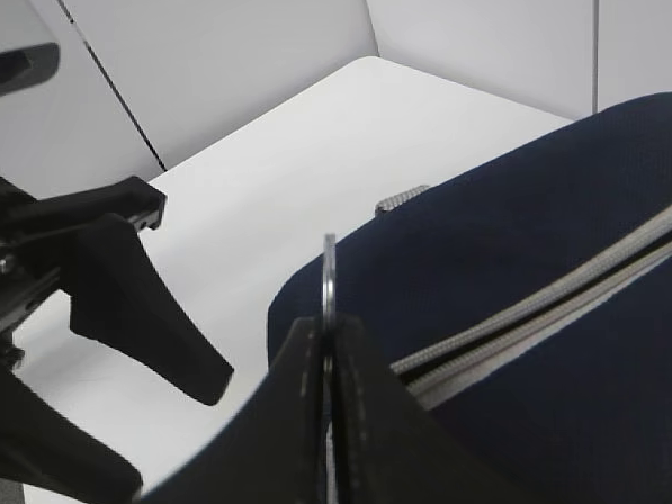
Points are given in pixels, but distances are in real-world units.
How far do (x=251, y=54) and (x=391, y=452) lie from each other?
2.613 ft

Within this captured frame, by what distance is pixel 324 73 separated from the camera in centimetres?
86.7

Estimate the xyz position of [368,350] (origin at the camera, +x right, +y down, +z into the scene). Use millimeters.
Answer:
(6, 18, 100)

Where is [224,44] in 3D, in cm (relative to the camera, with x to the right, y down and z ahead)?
(-15.5, -29.0, 76.5)

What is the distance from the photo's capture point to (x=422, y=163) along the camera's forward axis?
61.5 cm

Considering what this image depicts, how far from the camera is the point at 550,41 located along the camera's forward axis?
0.573 metres

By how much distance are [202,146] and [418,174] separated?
370 millimetres

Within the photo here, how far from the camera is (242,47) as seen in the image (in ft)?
2.561

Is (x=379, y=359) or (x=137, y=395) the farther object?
(x=137, y=395)

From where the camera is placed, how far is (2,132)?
2.191 feet

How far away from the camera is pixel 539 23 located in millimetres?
573

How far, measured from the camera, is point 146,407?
0.481m

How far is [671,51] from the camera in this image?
46.7 cm

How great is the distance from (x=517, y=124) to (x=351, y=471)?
606mm

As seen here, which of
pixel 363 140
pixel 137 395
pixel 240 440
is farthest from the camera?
pixel 363 140

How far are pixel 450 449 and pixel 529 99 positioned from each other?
648 millimetres

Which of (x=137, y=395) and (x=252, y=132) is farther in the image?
(x=252, y=132)

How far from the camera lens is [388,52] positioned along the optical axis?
868 mm

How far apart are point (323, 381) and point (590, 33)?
0.545 metres

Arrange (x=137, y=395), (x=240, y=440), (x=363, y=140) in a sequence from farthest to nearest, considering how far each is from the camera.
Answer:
(x=363, y=140), (x=137, y=395), (x=240, y=440)

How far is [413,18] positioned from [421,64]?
2.66 inches

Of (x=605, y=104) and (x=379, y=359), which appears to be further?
(x=605, y=104)

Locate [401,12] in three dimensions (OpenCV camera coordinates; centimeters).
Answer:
(9.2, -33.9, 77.7)
